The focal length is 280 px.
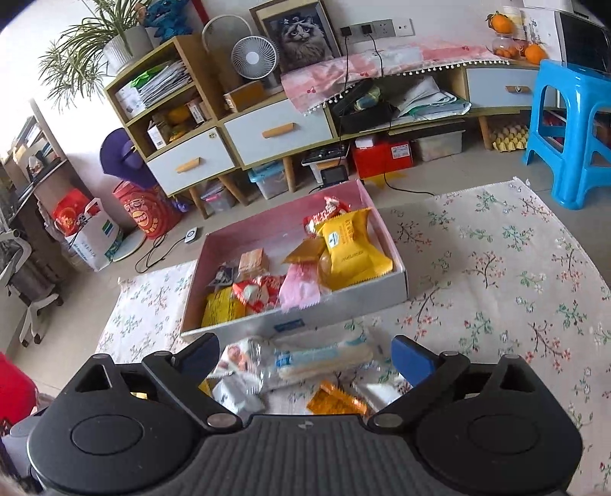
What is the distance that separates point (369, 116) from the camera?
34.25 inches

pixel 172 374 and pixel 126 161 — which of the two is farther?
pixel 126 161

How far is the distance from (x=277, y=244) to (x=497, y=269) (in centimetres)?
29.6

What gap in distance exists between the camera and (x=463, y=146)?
1.00 metres

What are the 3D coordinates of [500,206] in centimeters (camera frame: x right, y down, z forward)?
(27.0, -8.9, 32.1)

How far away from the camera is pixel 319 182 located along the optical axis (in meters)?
1.14

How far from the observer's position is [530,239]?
268 mm

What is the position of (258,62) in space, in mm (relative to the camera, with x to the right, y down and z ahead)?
(-177, -769, 833)

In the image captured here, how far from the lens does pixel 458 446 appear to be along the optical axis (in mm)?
43

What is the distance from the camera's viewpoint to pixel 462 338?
23.0 centimetres

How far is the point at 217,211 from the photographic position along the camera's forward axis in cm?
126.1

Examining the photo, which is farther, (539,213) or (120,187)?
(120,187)

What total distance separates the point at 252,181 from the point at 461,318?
3.392 ft

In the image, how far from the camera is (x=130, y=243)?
1.44 meters

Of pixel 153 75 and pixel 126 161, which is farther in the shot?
pixel 126 161

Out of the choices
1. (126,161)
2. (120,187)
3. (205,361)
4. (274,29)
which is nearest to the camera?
(205,361)

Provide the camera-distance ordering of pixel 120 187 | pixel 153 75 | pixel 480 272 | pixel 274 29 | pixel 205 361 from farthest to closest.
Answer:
pixel 120 187 → pixel 274 29 → pixel 153 75 → pixel 480 272 → pixel 205 361

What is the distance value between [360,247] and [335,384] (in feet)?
0.46

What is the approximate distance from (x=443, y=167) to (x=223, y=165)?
86.2 centimetres

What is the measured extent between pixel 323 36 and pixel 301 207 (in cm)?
95.6

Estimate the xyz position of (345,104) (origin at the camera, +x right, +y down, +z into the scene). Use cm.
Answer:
(13.3, -56.3, 84.5)

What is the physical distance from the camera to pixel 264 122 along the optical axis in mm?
906

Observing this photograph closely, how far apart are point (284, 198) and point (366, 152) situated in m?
0.38
